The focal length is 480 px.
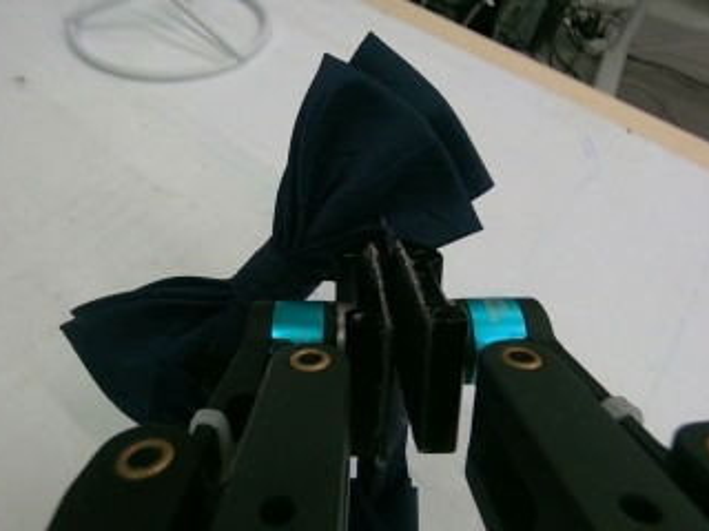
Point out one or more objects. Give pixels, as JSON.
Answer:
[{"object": "bow tie", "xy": [353, 209]}]

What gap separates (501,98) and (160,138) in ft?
0.71

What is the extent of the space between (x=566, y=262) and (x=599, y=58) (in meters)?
1.82

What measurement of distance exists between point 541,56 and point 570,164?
1.61 meters

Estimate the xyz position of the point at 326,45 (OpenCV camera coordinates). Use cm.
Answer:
(-2.0, -15.7, 34.1)

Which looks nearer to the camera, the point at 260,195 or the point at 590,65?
the point at 260,195

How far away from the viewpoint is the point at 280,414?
0.06m

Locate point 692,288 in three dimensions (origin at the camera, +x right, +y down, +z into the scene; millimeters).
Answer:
(164, 11, 240)

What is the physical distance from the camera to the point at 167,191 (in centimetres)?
24.0

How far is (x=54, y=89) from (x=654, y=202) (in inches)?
14.00

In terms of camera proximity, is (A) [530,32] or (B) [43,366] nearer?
(B) [43,366]

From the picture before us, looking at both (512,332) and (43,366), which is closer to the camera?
(512,332)

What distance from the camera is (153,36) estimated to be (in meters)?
0.33

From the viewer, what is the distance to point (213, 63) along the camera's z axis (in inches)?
12.37

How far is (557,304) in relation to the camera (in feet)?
0.74

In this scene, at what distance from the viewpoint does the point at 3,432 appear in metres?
0.16

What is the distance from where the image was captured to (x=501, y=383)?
0.07 m

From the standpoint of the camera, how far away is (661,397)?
0.20 meters
